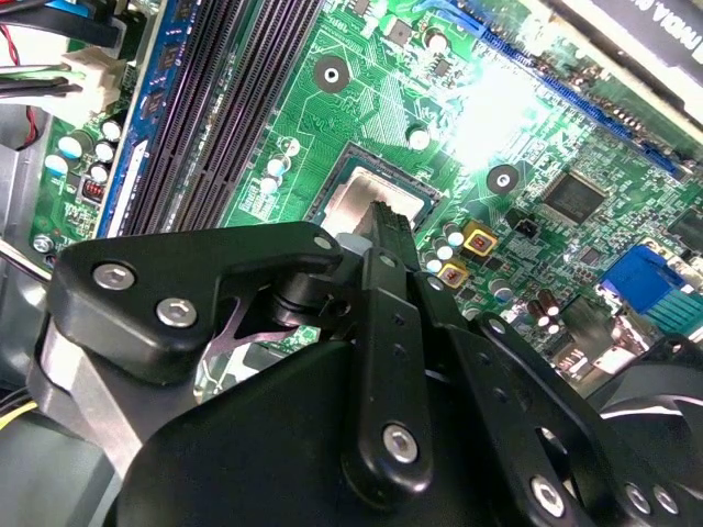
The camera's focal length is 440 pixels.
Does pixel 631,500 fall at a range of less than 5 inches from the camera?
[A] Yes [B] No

A

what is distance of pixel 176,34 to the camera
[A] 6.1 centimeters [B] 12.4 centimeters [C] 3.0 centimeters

B

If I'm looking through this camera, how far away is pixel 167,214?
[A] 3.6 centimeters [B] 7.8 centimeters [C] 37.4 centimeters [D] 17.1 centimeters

D

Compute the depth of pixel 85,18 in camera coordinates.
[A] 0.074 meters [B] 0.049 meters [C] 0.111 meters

C

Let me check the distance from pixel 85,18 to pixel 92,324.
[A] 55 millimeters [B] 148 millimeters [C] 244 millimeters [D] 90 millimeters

D

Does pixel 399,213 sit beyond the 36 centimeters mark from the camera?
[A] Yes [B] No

B

